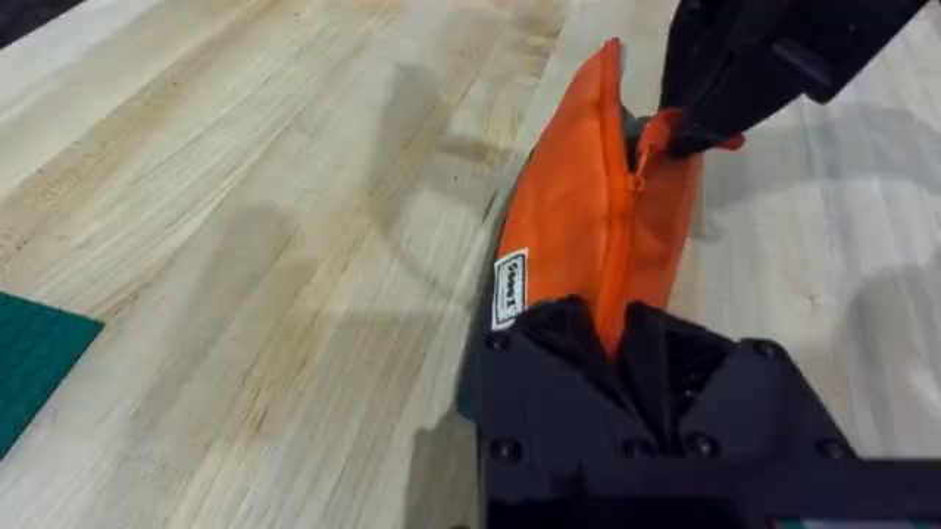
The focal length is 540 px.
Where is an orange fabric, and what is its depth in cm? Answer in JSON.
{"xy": [596, 225], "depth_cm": 21.3}
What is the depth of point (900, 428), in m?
0.291
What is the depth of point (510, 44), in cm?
44.3
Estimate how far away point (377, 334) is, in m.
0.264
